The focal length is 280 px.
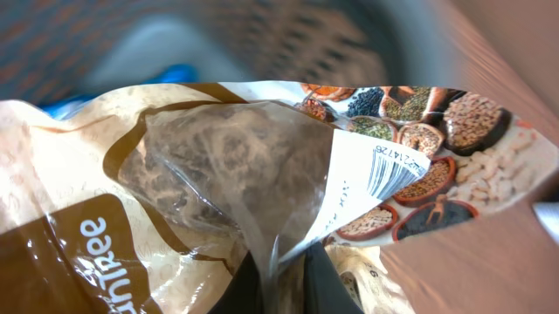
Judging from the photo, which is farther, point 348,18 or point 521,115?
point 521,115

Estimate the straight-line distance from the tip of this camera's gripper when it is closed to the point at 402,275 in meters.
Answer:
0.443

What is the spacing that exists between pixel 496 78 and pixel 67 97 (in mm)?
642

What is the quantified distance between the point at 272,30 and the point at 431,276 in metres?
0.469

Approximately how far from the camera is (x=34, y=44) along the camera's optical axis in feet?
0.942

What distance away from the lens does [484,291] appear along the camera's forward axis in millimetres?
486

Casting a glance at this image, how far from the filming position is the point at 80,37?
308 millimetres

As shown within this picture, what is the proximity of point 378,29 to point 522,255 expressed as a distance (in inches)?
18.42

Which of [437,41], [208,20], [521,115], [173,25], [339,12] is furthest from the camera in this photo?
[521,115]

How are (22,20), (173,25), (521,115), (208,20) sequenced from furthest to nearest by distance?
(521,115) → (208,20) → (173,25) → (22,20)

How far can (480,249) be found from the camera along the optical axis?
18.99 inches

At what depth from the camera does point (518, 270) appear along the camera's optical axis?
1.629 ft

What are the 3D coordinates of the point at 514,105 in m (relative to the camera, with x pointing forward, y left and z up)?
(0.486, -0.405, 0.092)

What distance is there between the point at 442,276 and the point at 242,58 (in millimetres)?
477

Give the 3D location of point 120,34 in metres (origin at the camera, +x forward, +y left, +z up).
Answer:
(0.341, 0.194, 0.150)

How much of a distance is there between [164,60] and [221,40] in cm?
8.8

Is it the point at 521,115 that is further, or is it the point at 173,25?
the point at 521,115

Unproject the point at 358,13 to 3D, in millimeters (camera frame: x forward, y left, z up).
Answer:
(435, -121, 223)

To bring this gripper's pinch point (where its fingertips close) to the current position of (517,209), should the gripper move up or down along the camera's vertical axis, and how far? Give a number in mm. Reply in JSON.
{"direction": "down", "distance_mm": 58}

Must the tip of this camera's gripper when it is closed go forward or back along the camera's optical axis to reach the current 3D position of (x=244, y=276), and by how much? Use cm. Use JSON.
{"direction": "back", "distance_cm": 2.5}

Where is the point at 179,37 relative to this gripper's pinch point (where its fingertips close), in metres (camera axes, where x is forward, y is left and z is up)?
(0.266, 0.129, 0.188)

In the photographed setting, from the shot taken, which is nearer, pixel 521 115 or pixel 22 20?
pixel 22 20

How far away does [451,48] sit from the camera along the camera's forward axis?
0.464 m

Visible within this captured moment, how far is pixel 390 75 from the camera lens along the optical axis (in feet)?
1.467

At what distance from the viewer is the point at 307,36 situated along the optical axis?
1.387ft

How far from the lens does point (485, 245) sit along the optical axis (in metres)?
0.484

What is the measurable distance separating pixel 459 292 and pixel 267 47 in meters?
0.512
